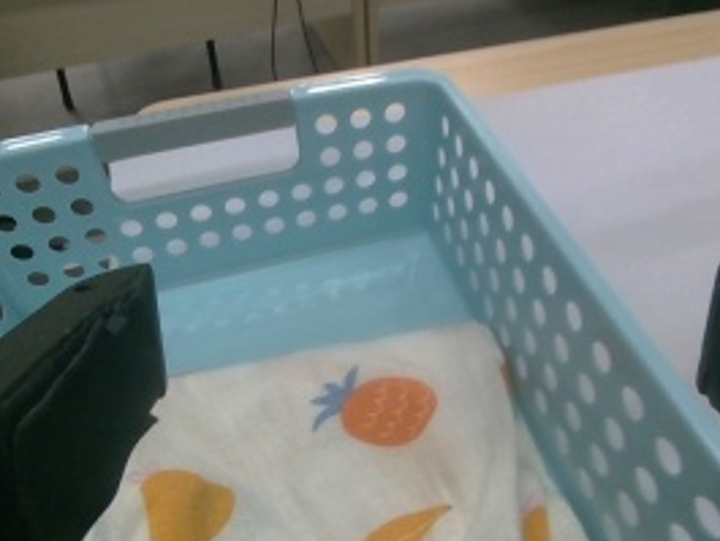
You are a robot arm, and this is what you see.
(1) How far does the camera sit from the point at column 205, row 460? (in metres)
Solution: 0.204
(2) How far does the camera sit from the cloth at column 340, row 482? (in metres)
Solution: 0.199
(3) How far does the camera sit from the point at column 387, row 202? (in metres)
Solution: 0.281
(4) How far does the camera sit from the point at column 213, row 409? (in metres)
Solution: 0.217
